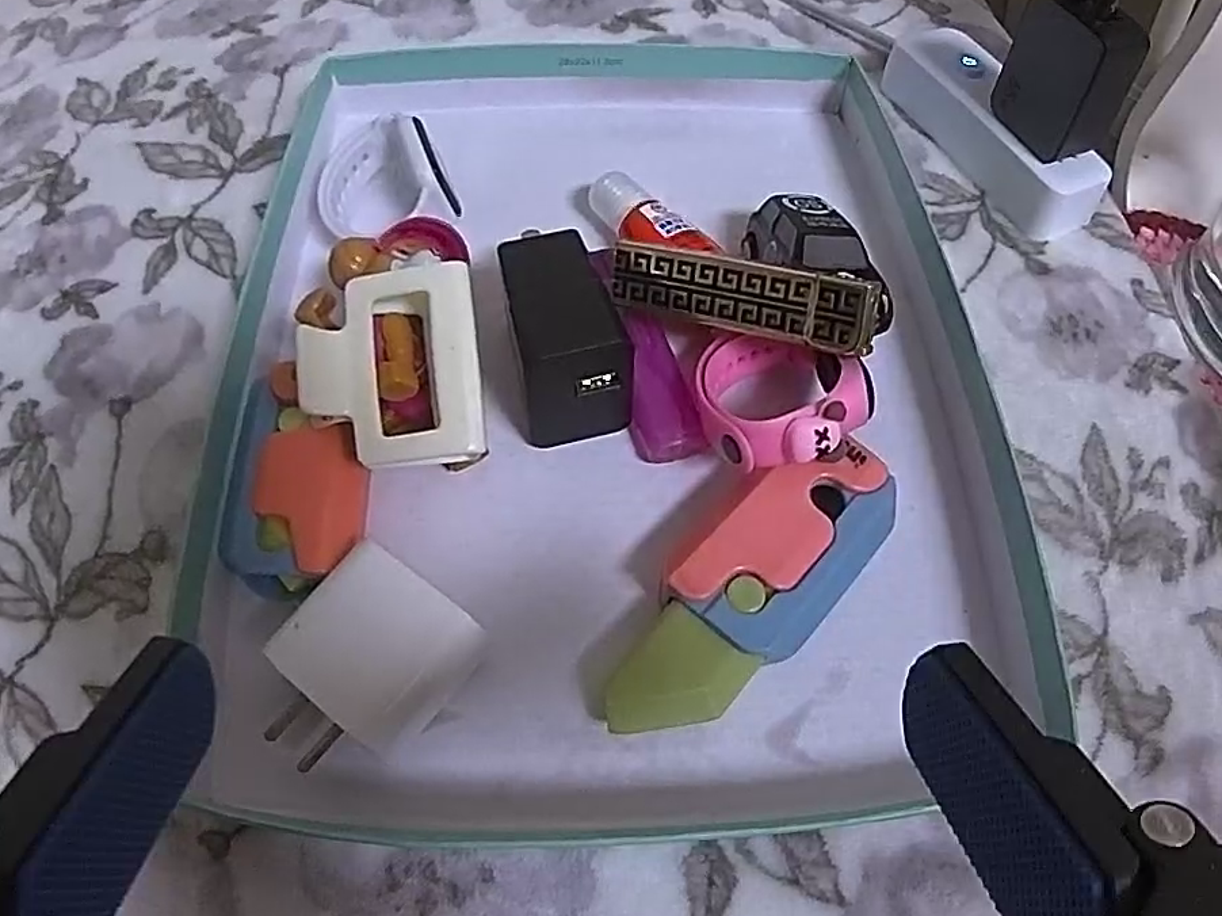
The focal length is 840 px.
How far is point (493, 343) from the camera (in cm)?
27.1
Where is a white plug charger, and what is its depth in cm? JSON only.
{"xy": [384, 645], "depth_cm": 18.9}
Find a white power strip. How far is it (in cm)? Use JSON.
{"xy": [962, 113], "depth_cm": 31.1}
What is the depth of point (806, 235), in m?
0.244
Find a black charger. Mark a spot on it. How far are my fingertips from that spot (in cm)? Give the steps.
Where the fingertips would meet: at (559, 631), depth ≈ 12.9 cm
Black charger: at (565, 334), depth ≈ 22.1 cm
Ahead = object depth - fingertip depth = 22.1 - 12.9 = 9.2 cm
Right of the fingertips ≈ 0.2 cm
Down from the fingertips ≈ -5.4 cm
Straight-line distance = √(ahead² + right² + down²) = √(9.2² + 0.2² + (-5.4)²) = 10.7 cm
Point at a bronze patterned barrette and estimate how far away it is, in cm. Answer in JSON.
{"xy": [748, 293], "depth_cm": 22.7}
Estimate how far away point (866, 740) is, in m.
0.197
